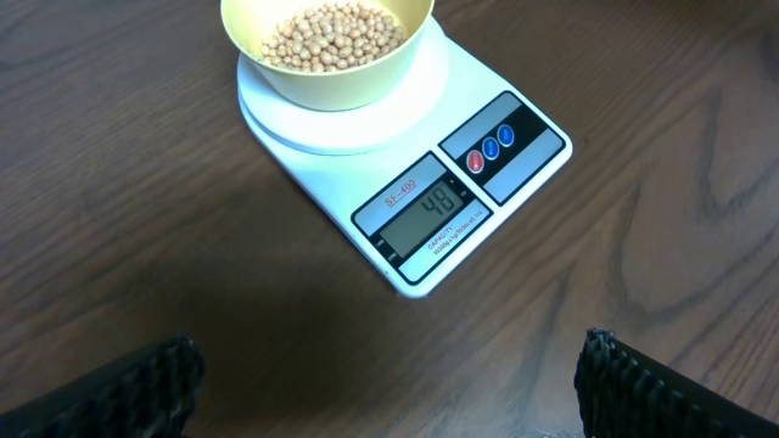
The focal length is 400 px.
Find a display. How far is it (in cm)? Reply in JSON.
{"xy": [436, 206], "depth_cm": 23.5}
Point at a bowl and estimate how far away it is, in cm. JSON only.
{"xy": [342, 90], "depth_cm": 21.3}
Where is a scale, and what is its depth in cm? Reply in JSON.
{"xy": [422, 164], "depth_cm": 24.4}
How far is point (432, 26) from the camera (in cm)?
27.1
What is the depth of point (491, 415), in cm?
20.4
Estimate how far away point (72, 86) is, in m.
0.301
